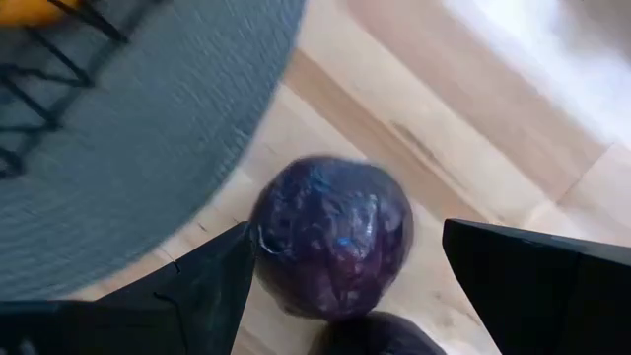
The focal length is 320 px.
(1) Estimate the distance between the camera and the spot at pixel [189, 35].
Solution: Somewhere near 15.0 centimetres.
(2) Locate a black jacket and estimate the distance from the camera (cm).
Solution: This image doesn't seem to have a black jacket in it.
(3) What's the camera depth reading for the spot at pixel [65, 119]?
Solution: 15.0 centimetres from the camera.
